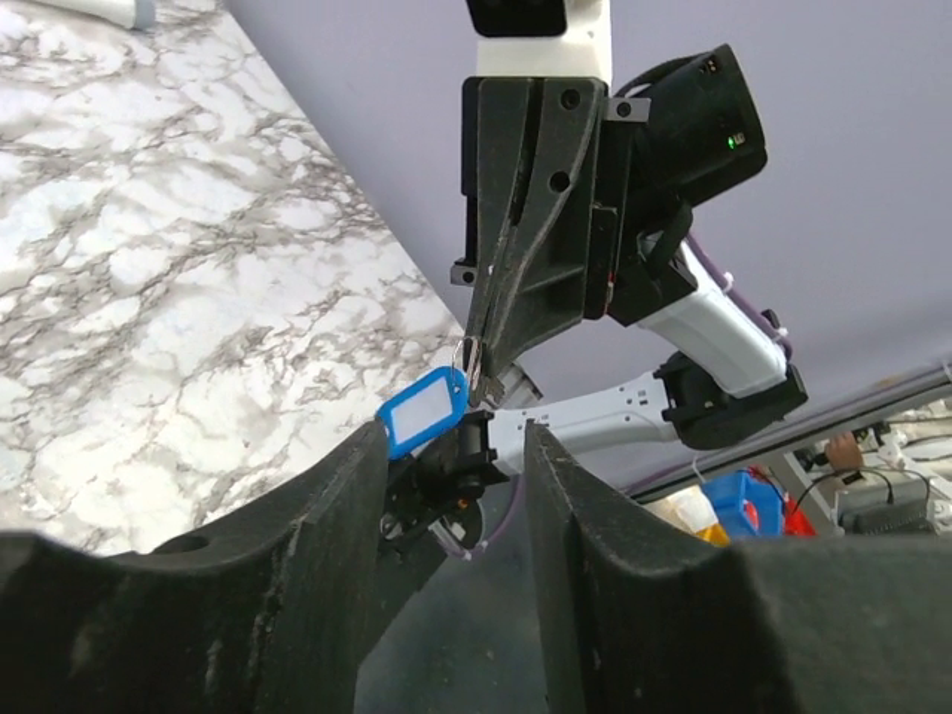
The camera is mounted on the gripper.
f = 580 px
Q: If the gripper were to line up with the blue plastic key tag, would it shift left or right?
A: I'm going with left.
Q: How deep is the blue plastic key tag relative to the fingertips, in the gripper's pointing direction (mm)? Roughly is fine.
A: Around 38 millimeters forward.
